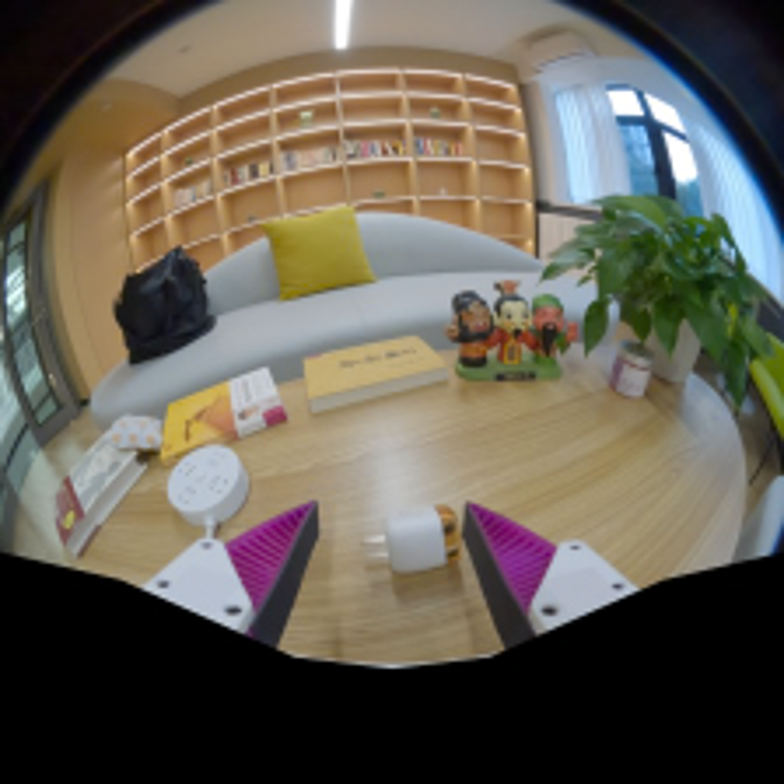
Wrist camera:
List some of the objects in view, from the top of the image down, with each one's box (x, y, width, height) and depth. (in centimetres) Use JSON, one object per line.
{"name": "yellow pillow", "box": [262, 206, 112, 95], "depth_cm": 109.7}
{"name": "light gray sofa", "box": [91, 214, 504, 216], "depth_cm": 126.1}
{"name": "black bag", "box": [116, 248, 101, 116], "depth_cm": 73.0}
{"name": "colorful figurine", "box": [486, 280, 46, 84], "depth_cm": 40.0}
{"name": "colorful figurine", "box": [444, 290, 50, 78], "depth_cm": 40.6}
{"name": "colorful figurine", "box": [525, 294, 53, 66], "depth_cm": 40.5}
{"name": "yellow book", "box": [304, 336, 144, 77], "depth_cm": 45.1}
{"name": "small glass jar", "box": [609, 340, 45, 59], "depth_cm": 34.1}
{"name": "yellow book", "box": [161, 368, 126, 98], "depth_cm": 39.8}
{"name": "round white power strip", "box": [168, 444, 80, 92], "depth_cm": 26.4}

